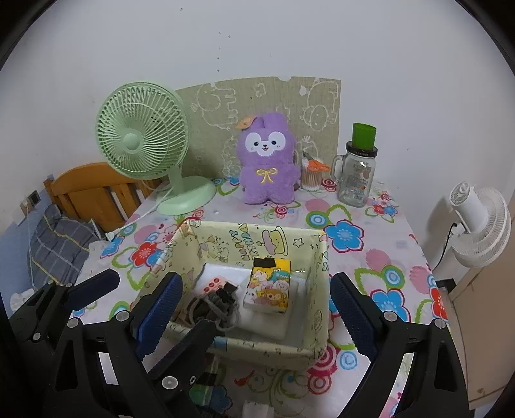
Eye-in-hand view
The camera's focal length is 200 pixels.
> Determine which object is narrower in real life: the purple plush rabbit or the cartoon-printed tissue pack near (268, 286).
the cartoon-printed tissue pack
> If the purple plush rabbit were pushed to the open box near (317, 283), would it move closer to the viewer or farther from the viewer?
closer
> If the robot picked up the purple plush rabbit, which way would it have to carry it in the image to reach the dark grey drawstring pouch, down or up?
down
